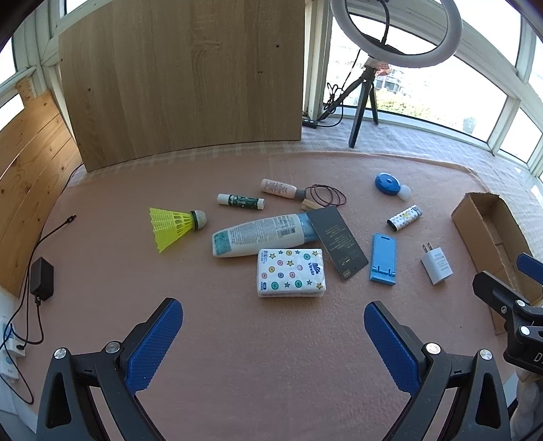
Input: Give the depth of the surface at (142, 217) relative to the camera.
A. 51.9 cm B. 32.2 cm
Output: B
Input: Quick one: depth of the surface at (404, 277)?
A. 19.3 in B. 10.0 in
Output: B
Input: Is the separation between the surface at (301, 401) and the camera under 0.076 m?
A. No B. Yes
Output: A
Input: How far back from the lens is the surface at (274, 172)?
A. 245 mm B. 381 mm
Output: B
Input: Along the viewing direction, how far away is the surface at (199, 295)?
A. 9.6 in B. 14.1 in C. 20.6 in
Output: A
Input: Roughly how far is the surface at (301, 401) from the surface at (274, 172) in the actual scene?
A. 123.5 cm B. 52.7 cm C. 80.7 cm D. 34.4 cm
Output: D
